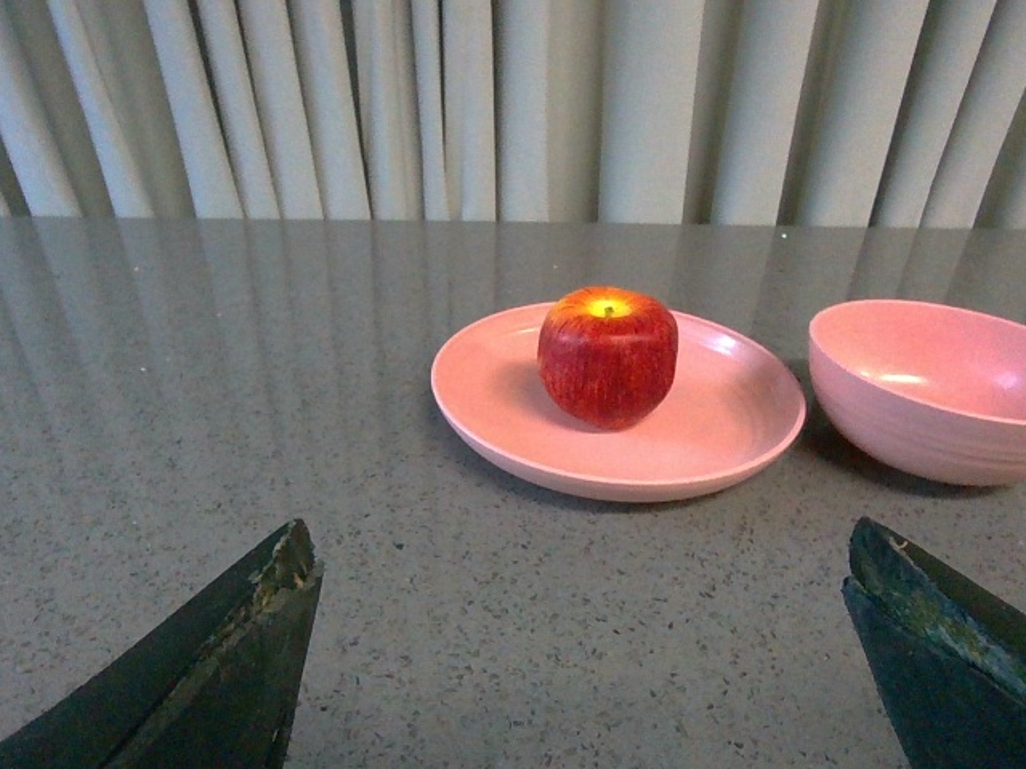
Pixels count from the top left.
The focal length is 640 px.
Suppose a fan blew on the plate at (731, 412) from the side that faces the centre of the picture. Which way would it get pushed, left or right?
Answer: Right.
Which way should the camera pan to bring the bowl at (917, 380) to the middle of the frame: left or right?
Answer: Right.
